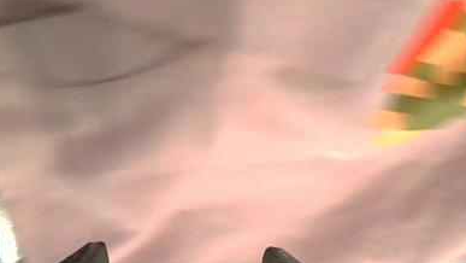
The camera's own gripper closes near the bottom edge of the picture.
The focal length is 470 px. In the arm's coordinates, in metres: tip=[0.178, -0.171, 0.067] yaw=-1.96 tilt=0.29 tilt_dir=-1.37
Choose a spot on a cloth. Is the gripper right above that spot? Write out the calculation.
Cloth: at (177, 122)
Spot straight below the gripper: (151, 147)
Error right in the picture ≈ 0.011 m
Error up in the picture ≈ 0.011 m
Picture right, in the arm's axes = (cos(yaw), sin(yaw)) = (cos(-1.96), sin(-1.96)) = (-0.379, -0.925)
Picture up, in the arm's axes = (-sin(yaw), cos(yaw)) = (0.925, -0.379)
Move = error right × picture right + error up × picture up = 0.011 × (-0.379, -0.925) + 0.011 × (0.925, -0.379) = (0.006, -0.014) m
New position = tip + move = (0.178, -0.171) + (0.006, -0.014) = (0.184, -0.185) m
Length of the move = √(0.006² + (-0.014)²) = 0.015 m
Lined up (within 0.02 m)? 0.015 < 0.02, so yes
